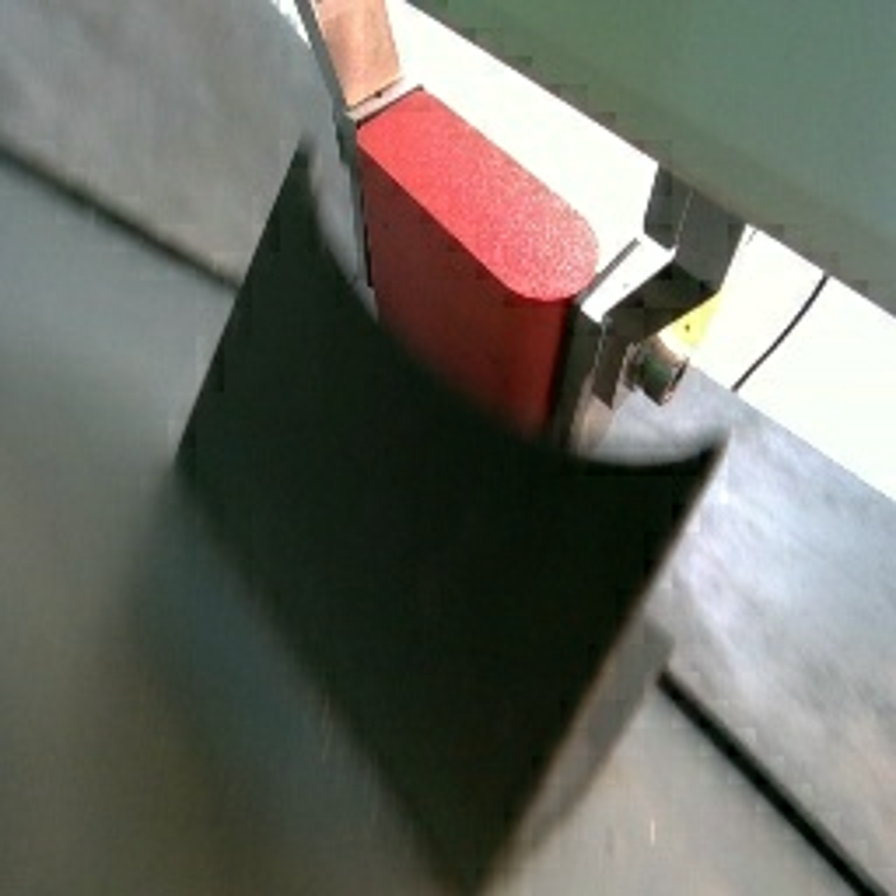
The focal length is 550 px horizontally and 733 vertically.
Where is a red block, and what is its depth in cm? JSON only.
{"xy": [477, 267], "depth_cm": 14.7}
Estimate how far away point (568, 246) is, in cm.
14.5
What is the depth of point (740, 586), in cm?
31.7
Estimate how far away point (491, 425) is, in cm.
10.6
